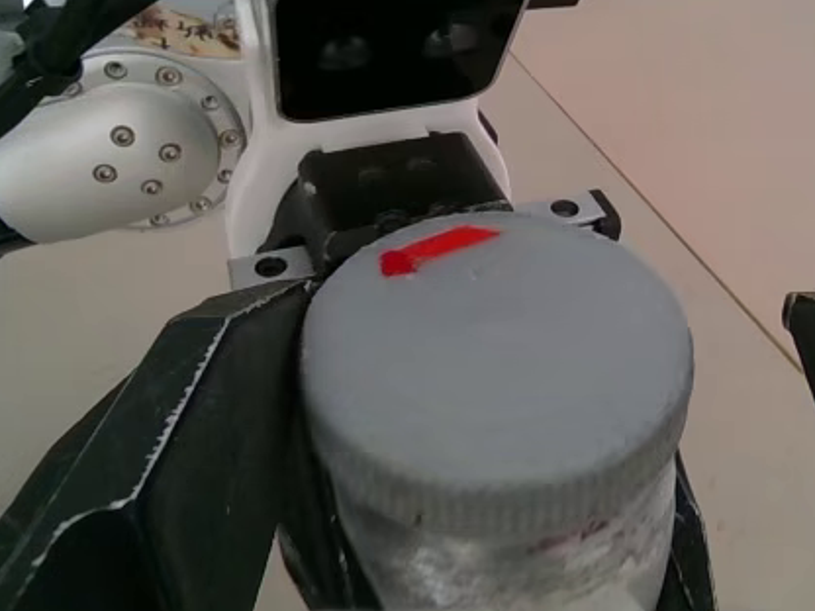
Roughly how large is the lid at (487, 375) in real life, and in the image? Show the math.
True size ≈ 4.5 cm
Edges: (302, 375), (692, 375)
Size in pixels = 692 - 302 = 390 px
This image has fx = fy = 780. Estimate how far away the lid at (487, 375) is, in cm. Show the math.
Distance from the camera = focal length · true size / size in pixels = 780 · 4.5 / 390 = 9.0 cm
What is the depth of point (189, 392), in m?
0.065
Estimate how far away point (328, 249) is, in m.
0.133
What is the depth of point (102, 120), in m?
0.206
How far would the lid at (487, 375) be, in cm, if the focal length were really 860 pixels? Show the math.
Distance from the camera = focal length · true size / size in pixels = 860 · 4.5 / 390 = 9.9 cm
